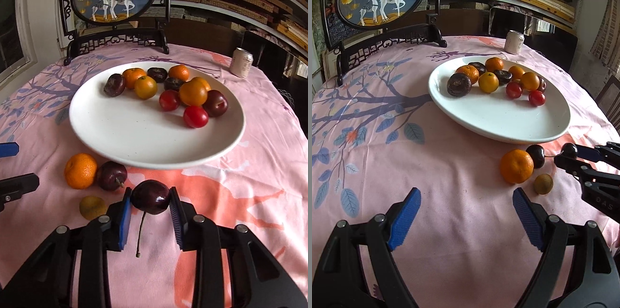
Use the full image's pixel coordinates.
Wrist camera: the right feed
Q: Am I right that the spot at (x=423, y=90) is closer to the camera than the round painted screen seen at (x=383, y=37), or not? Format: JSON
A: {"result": true}
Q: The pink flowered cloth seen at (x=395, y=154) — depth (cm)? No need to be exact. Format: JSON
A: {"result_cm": 17}
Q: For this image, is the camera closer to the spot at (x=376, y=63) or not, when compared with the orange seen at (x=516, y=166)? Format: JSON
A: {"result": false}
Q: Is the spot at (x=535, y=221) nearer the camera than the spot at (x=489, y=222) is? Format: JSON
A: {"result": true}
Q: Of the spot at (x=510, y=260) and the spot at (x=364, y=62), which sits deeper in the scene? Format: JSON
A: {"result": "spot at (x=364, y=62)"}
